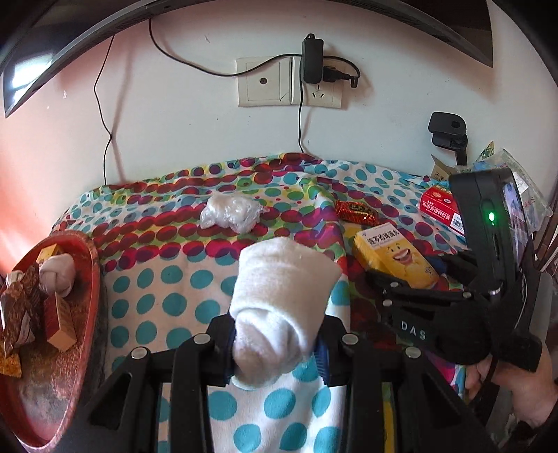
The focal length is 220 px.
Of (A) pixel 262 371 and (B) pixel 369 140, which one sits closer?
(A) pixel 262 371

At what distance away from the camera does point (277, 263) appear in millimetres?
99

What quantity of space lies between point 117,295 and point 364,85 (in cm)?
46.2

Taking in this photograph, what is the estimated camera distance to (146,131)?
29.6 centimetres

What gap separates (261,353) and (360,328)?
11.9 cm

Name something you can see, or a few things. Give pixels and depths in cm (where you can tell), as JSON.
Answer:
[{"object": "dotted cloth", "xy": [167, 279], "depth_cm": 19.9}, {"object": "red tray", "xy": [89, 265]}, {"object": "rolled white sock", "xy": [279, 300], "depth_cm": 8.7}]

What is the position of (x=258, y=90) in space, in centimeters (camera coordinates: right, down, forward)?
(-2.6, -23.1, 26.9)

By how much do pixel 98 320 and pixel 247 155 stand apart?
0.331m

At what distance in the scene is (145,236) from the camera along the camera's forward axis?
0.248 meters

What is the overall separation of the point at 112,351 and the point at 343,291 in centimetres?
21.7

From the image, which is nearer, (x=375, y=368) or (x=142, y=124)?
(x=375, y=368)

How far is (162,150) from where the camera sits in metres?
0.327

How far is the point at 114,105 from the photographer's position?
24.4cm

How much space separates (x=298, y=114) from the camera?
0.308 meters

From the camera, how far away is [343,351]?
0.072m

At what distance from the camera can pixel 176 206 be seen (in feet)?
0.948

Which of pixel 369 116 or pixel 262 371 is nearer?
pixel 262 371

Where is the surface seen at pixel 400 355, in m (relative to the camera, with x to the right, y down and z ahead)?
(0.050, 0.046, 0.066)
